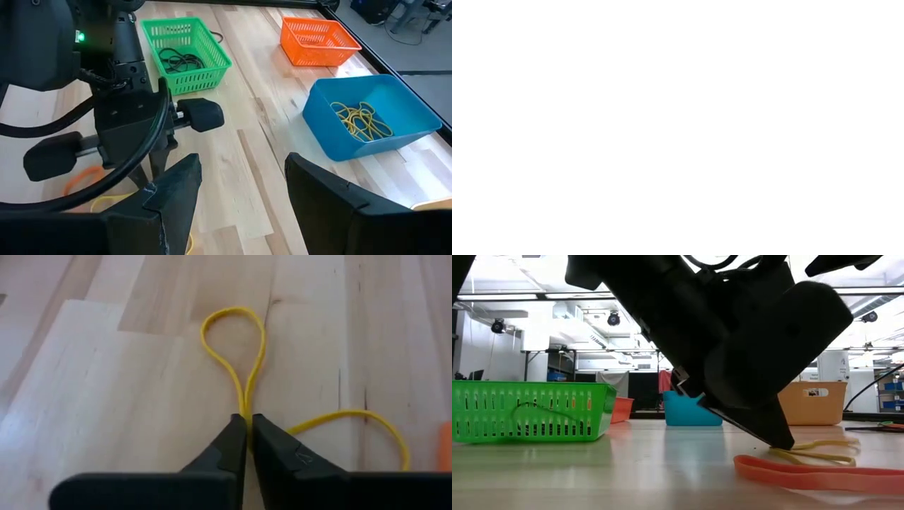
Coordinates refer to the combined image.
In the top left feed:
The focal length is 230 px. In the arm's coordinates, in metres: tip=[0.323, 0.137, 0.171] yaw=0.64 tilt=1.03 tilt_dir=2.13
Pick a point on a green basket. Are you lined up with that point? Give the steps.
Green basket: at (187, 42)
Where the gripper would land if lowered straight down: (211, 245)
Error right in the image ≈ -0.066 m
Error up in the image ≈ 0.362 m
Image right, in the arm's axes = (cos(yaw), sin(yaw)) = (cos(0.64), sin(0.64)) = (0.802, 0.597)
Image up, in the arm's axes = (-sin(yaw), cos(yaw)) = (-0.597, 0.802)
Move = error right × image right + error up × image up = -0.066 × (0.802, 0.597) + 0.362 × (-0.597, 0.802) = (-0.269, 0.251) m
Goal = tip + move = (0.323, 0.137) + (-0.269, 0.251) = (0.054, 0.388) m
Length of the move = √((-0.269)² + 0.251²) = 0.368 m
Lined up (within 0.02 m)? 0.368 ≥ 0.02, so no
